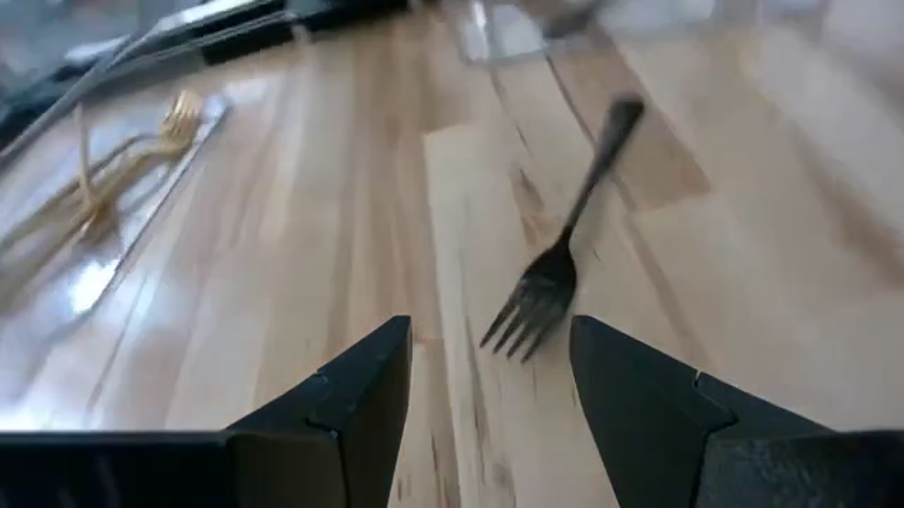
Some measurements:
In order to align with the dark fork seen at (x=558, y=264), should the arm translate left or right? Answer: Right
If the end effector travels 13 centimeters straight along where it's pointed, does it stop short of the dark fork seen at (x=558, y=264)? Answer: No
